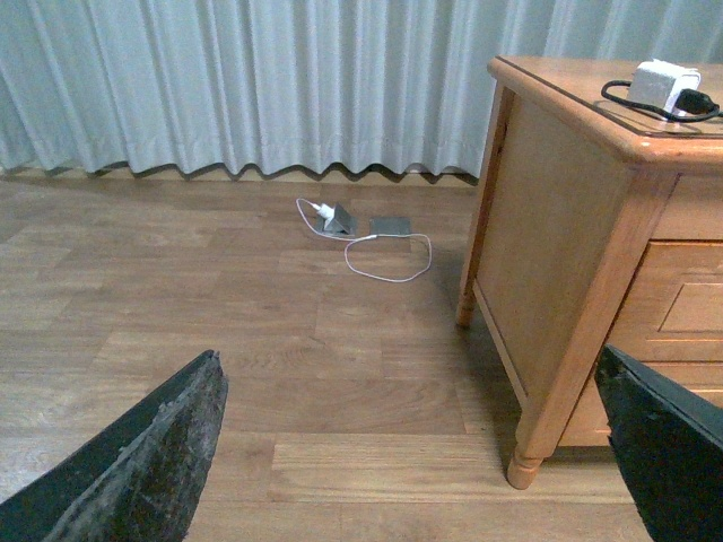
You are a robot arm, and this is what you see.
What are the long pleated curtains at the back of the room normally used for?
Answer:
Blocking light or giving privacy
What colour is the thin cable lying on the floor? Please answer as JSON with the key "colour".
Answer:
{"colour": "white"}
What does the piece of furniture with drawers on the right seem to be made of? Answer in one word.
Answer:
Wood
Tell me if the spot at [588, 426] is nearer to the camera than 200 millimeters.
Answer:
Nope.
